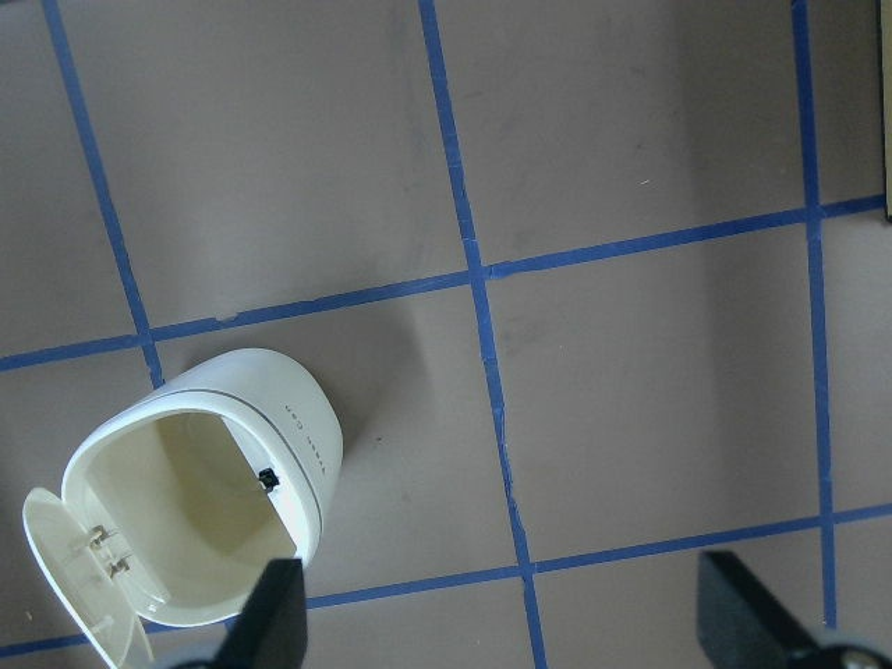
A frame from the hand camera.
Horizontal alignment with the lid at x=70, y=560 requires moving which way, left or right? -> Left.
How far ahead, along the approach direction, is the lid at x=70, y=560 from the gripper fingers in centimeters? -> 16.3 cm.
